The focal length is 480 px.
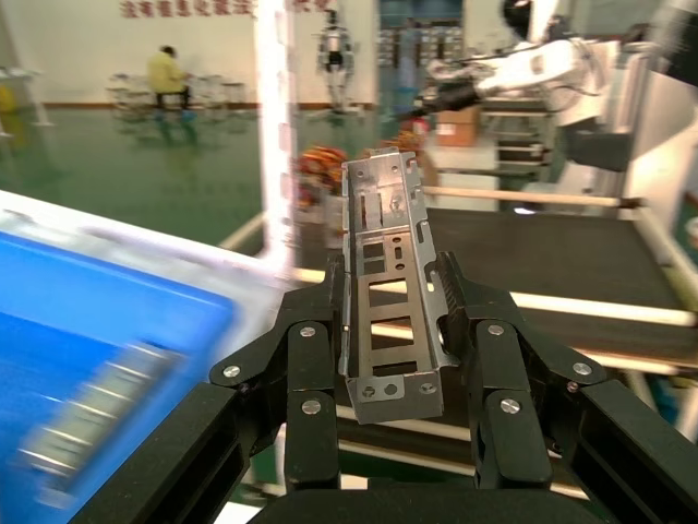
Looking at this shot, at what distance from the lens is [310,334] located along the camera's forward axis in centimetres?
12.1

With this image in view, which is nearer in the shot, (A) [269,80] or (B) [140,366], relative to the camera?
(B) [140,366]

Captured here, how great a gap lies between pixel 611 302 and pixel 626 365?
146 millimetres

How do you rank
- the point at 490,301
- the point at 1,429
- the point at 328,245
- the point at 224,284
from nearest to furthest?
1. the point at 490,301
2. the point at 1,429
3. the point at 224,284
4. the point at 328,245

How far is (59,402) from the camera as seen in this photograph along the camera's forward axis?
33.2 cm

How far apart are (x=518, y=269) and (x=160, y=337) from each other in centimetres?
96.7

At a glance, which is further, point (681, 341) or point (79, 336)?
point (681, 341)

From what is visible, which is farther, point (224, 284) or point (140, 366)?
point (224, 284)

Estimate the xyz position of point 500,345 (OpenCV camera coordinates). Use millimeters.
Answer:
(36, 20, 111)

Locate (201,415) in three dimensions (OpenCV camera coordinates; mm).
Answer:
(-30, 31, 96)

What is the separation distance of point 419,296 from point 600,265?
121.8cm

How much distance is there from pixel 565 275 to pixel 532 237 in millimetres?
234

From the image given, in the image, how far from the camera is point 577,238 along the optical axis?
1358mm

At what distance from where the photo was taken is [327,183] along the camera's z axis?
145.9 cm

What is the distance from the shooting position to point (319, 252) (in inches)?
49.67

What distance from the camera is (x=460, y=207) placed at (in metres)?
1.565

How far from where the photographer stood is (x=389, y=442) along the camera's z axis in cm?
117.6

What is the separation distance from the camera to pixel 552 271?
1.155 meters

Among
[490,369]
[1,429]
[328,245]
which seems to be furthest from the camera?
[328,245]

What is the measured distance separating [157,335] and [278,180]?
7.54 inches

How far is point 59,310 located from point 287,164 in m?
0.238

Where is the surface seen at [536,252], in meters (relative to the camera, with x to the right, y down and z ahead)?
(0.503, -0.024, 1.259)

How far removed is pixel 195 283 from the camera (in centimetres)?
51.0
